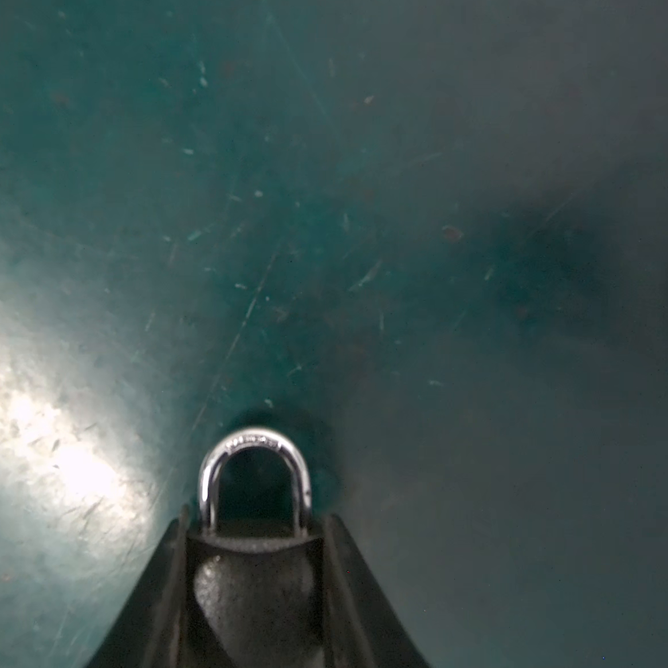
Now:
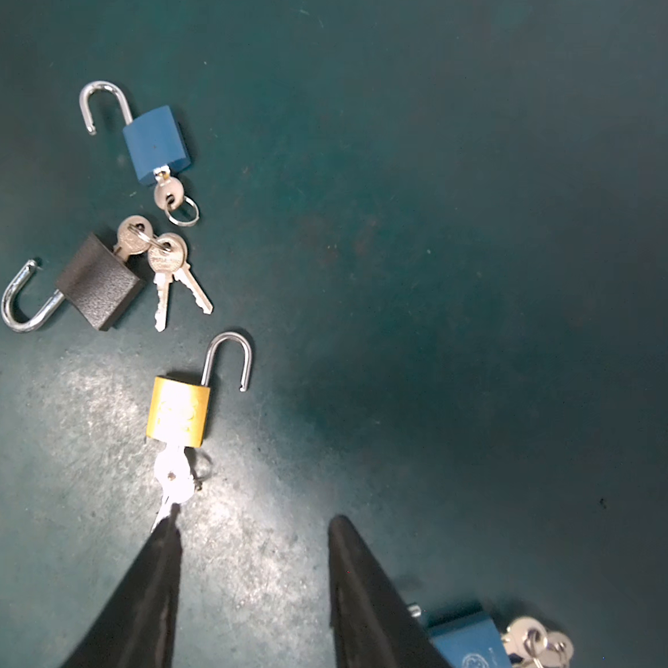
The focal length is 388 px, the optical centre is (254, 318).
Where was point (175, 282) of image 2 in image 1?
out of view
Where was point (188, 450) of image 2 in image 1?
out of view
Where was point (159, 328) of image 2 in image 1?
out of view
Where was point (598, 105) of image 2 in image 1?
out of view
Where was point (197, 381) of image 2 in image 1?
out of view
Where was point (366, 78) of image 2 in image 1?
out of view
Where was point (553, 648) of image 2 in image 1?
out of view
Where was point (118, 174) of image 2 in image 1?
out of view
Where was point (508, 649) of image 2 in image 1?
out of view
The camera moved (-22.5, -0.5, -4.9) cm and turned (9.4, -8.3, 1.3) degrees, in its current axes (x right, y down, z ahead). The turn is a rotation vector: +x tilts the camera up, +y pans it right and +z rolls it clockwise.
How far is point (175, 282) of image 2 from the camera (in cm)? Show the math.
Same point in image 1: out of view, so can't triangulate
Depth by eye ≈ 17.7 cm
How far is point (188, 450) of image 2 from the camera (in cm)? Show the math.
Same point in image 1: out of view, so can't triangulate
Depth by eye ≈ 17.2 cm
